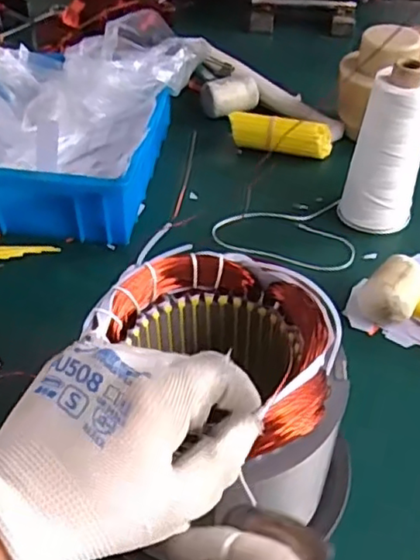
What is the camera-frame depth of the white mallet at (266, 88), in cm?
84.1
